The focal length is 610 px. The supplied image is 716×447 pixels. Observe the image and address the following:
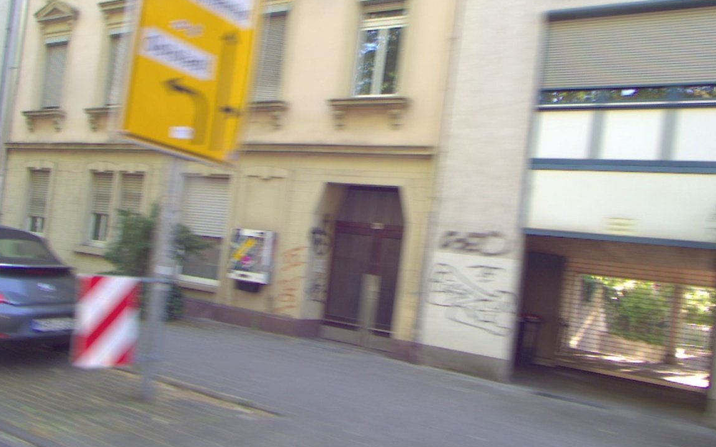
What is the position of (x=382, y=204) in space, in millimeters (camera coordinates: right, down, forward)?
(472, -344, 12168)

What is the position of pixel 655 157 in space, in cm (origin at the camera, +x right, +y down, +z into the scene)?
(433, -91, 919)

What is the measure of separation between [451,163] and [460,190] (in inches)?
18.9

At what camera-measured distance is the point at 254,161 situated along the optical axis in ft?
42.1

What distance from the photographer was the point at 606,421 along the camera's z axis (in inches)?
305

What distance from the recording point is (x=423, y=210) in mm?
10828

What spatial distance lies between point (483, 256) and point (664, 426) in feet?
11.6

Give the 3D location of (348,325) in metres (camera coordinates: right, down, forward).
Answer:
(-0.20, 1.96, 12.14)

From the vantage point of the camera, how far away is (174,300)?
11.6 meters

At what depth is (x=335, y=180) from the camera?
11.8 m

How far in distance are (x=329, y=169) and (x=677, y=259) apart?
637 cm

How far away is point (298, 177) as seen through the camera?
40.1 feet

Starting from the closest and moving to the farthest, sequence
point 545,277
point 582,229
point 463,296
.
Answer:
point 582,229
point 463,296
point 545,277

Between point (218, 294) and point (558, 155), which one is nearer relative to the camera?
point (558, 155)

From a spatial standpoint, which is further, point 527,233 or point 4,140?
point 4,140

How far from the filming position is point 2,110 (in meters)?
17.6

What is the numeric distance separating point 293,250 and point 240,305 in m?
1.69

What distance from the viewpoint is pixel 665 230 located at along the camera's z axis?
898 centimetres

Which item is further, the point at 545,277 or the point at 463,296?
the point at 545,277

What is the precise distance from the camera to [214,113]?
604cm

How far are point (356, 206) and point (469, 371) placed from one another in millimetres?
4670

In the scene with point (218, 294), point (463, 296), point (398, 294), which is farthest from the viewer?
point (218, 294)

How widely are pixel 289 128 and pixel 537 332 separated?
265 inches
